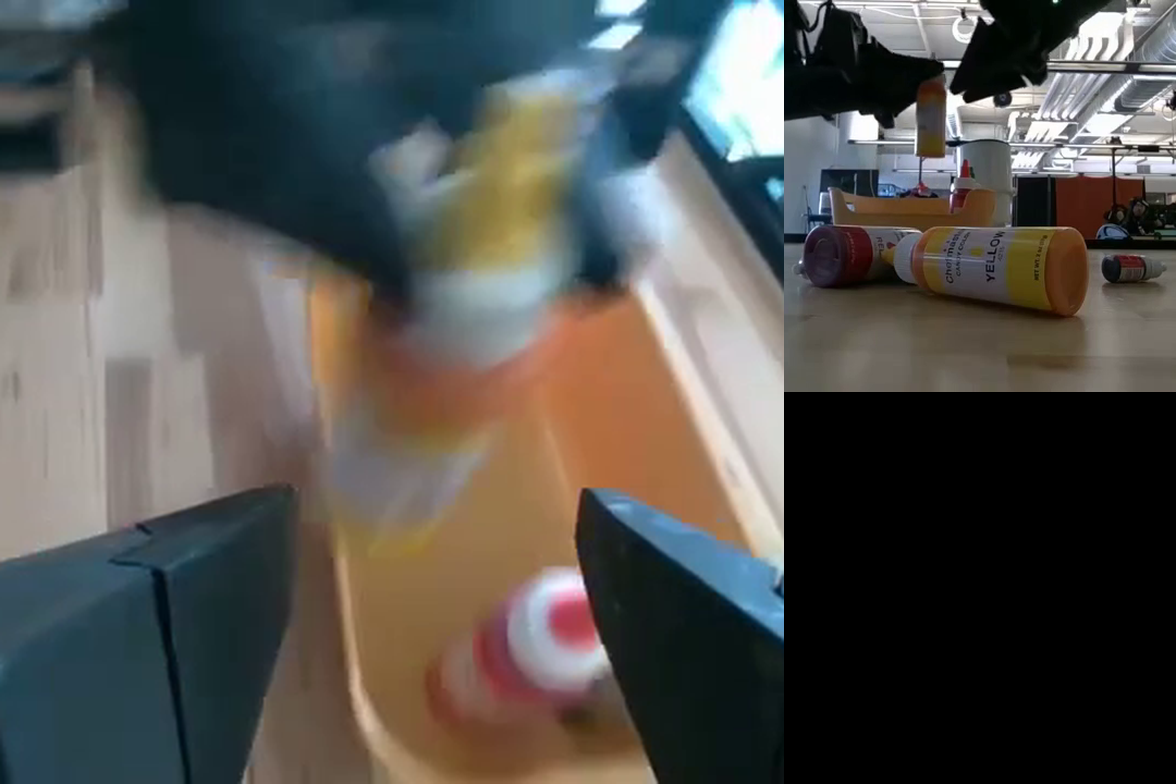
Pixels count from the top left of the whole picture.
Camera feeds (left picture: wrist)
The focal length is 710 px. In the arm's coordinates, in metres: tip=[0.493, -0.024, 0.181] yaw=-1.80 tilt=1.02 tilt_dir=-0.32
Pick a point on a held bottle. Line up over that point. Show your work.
Held bottle: at (488, 196)
Spot straight below the gripper: (334, 752)
Gap right in the image ≈ -0.001 m
Gap up in the image ≈ 0.028 m
Image right, in the arm's axes = (cos(yaw), sin(yaw)) = (cos(-1.80), sin(-1.80)) = (-0.227, -0.974)
Image up, in the arm's axes = (-sin(yaw), cos(yaw)) = (0.974, -0.227)
Move = gap right * image right + gap up * image up = -0.001 * (-0.227, -0.974) + 0.028 * (0.974, -0.227) = (0.027, -0.005) m
Goal = tip + move = (0.493, -0.024) + (0.027, -0.005) = (0.520, -0.029) m
Length of the move = sqrt(0.027^2 + (-0.005)^2) = 0.027 m
Lined up before moving (within 0.02 m)? 0.027 >= 0.02, so no
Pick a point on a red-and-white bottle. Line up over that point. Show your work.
Red-and-white bottle: at (542, 632)
Spot straight below the gripper: (334, 752)
Gap right in the image ≈ 0.049 m
Gap up in the image ≈ 0.015 m
Image right, in the arm's axes = (cos(yaw), sin(yaw)) = (cos(-1.80), sin(-1.80)) = (-0.227, -0.974)
Image up, in the arm's axes = (-sin(yaw), cos(yaw)) = (0.974, -0.227)
Move = gap right * image right + gap up * image up = 0.049 * (-0.227, -0.974) + 0.015 * (0.974, -0.227) = (0.003, -0.051) m
Goal = tip + move = (0.493, -0.024) + (0.003, -0.051) = (0.496, -0.075) m
Length of the move = sqrt(0.003^2 + (-0.051)^2) = 0.051 m
Lined up before moving (within 0.02 m)? 0.051 >= 0.02, so no
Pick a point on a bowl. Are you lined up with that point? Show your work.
Bowl: at (630, 436)
Spot straight below the gripper: (334, 752)
Gap right in the image ≈ 0.121 m
Gap up in the image ≈ 0.123 m
Image right, in the arm's axes = (cos(yaw), sin(yaw)) = (cos(-1.80), sin(-1.80)) = (-0.227, -0.974)
Image up, in the arm's axes = (-sin(yaw), cos(yaw)) = (0.974, -0.227)
Move = gap right * image right + gap up * image up = 0.121 * (-0.227, -0.974) + 0.123 * (0.974, -0.227) = (0.092, -0.146) m
Goal = tip + move = (0.493, -0.024) + (0.092, -0.146) = (0.585, -0.170) m
Length of the move = sqrt(0.092^2 + (-0.146)^2) = 0.173 m
Lined up (within 0.02 m)? 0.173 >= 0.02, so no
